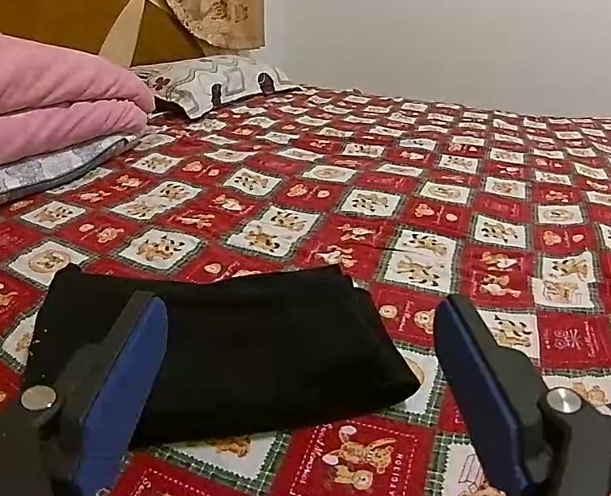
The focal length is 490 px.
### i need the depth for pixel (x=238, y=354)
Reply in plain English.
Depth: 361 mm.

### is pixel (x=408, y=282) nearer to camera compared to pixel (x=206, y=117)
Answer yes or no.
yes

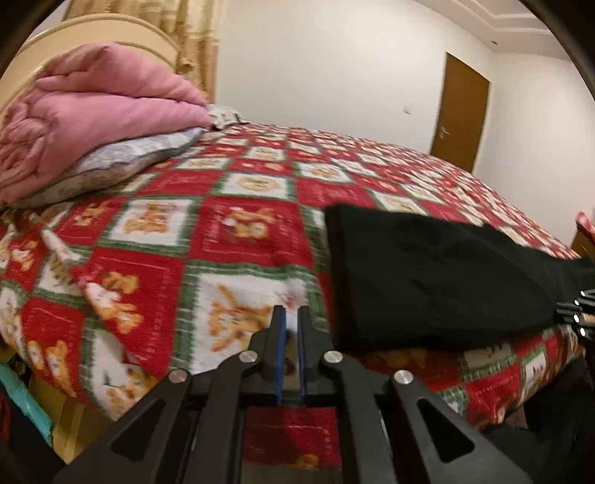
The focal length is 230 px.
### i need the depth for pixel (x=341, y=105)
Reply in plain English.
Depth: 1995 mm.

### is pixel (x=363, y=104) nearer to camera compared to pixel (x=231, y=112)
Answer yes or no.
no

